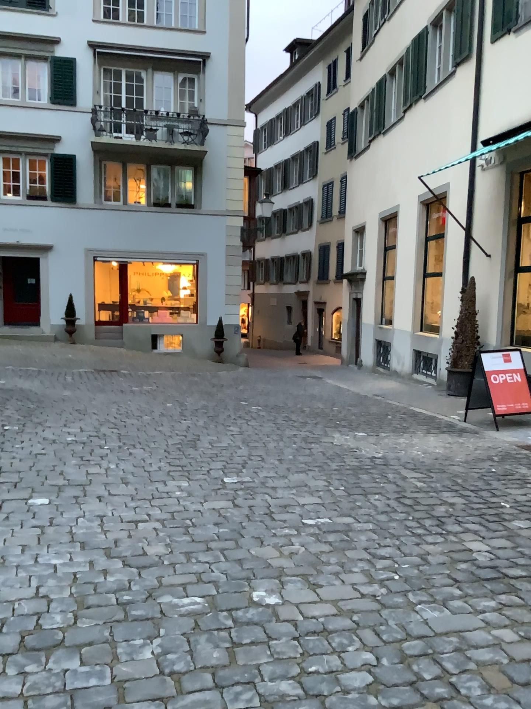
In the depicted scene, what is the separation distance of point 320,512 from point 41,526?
169 cm

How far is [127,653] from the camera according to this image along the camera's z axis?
2.15 m

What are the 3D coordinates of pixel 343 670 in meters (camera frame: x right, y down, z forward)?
(0.29, 1.17, 2.14)

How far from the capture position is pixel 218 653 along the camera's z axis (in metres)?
2.18

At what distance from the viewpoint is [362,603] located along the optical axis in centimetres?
262

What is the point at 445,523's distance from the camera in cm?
370

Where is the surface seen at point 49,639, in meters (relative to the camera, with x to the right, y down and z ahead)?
(-0.80, 1.10, 2.21)

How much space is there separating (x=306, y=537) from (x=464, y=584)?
0.89 metres

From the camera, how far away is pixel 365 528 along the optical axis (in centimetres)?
356

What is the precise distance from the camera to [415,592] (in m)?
2.75

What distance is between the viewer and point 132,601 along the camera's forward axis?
8.27 feet

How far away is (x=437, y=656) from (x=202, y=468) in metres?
2.71

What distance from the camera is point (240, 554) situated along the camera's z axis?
309 cm

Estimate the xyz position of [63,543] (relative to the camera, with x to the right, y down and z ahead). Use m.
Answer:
(-1.04, 1.02, 3.06)

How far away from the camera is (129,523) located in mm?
3402
